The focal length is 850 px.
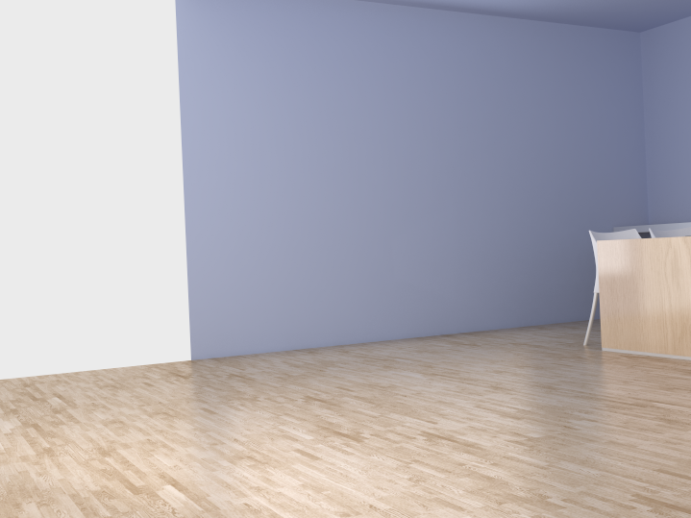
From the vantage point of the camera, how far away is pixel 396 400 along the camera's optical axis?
13.3ft

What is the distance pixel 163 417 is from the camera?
3875 mm

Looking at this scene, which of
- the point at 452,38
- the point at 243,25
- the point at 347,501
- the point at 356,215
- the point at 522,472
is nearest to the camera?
the point at 347,501

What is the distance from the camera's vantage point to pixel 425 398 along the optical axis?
407 centimetres

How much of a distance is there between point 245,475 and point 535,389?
1877 mm

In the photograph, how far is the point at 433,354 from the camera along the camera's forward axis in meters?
5.77

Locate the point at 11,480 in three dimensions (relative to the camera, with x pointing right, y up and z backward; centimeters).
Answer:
(-112, -74, -286)

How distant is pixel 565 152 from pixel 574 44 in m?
1.00

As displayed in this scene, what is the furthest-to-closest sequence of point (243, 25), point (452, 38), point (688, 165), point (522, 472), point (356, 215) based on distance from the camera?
1. point (688, 165)
2. point (452, 38)
3. point (356, 215)
4. point (243, 25)
5. point (522, 472)

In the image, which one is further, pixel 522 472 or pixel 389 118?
pixel 389 118

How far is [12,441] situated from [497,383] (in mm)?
2332

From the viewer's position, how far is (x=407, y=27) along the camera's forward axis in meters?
6.92

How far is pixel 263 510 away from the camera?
94.0 inches

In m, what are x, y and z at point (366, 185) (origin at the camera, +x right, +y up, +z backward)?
(0.17, 0.58, -6.72)

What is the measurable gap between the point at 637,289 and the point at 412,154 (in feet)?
7.62

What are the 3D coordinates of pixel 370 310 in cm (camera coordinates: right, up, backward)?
(20, -41, -672)

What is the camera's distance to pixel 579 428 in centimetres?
327

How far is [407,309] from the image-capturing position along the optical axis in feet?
22.6

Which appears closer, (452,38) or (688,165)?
(452,38)

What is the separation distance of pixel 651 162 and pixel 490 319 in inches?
92.6

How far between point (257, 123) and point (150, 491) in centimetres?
404

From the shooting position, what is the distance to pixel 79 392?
4746mm

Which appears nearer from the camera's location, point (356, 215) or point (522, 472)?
point (522, 472)
